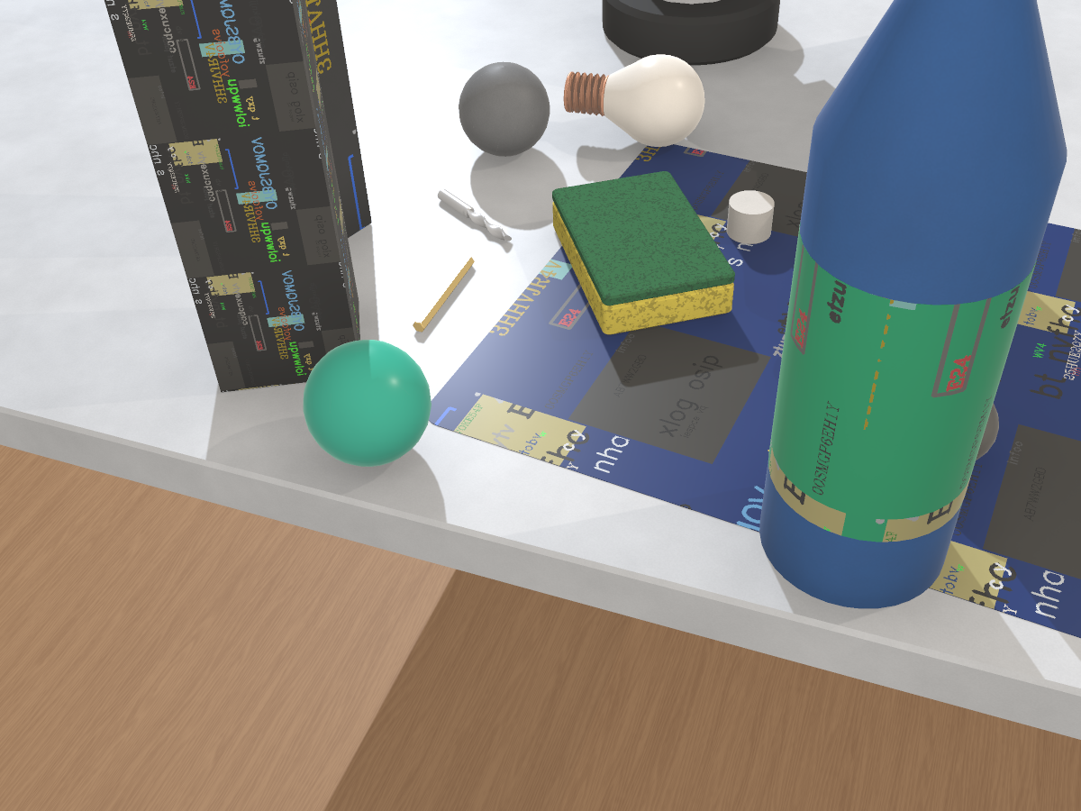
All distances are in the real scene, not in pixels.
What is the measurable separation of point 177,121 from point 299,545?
1187mm

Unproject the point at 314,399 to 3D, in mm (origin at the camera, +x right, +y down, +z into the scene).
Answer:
(-97, -3, 493)

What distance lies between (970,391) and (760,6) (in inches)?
19.67

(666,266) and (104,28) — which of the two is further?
(104,28)

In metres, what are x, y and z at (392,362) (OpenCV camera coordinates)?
(-0.064, -0.018, 0.495)

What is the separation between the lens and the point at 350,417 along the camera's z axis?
0.486 m

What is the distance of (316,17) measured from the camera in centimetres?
57.9

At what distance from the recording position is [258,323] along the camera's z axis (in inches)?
21.29

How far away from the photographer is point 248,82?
1.517 feet

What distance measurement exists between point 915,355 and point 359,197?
1.247ft

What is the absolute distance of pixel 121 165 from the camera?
0.736m

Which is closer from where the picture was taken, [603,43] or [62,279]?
[62,279]

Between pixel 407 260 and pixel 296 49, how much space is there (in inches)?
7.85

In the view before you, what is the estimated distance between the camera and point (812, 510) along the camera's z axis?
16.97 inches

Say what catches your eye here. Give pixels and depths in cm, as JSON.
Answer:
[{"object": "ball", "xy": [504, 109], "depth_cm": 68.6}, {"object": "sponge", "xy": [641, 252], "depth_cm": 59.7}]

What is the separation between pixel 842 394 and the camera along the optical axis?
15.32 inches

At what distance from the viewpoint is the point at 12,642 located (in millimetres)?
1492

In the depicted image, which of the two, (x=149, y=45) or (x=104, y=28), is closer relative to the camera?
(x=149, y=45)
